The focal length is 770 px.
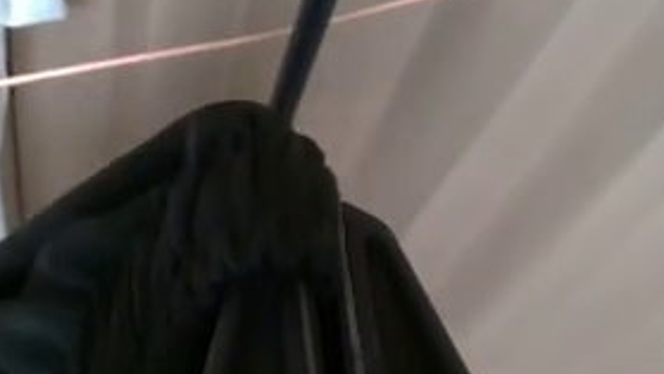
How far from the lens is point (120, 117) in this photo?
1170 millimetres

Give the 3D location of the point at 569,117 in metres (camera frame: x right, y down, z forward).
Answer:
(0.280, -0.079, 0.953)

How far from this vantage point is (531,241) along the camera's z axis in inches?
43.56

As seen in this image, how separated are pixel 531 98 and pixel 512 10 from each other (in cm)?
11.6

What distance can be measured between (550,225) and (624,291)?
15.8 cm

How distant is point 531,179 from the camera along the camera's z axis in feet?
3.404

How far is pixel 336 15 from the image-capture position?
93.6cm

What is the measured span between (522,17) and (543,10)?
0.96 inches

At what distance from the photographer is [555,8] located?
0.855 metres

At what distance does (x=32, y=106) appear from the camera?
1.214 meters

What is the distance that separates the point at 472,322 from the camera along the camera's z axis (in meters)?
1.291

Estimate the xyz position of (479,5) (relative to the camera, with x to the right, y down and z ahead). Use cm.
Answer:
(16.2, -19.7, 89.5)

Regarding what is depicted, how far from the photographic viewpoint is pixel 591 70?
901 millimetres

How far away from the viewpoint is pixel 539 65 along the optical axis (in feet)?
2.961

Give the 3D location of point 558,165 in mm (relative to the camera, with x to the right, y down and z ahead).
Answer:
(283, -24, 1006)
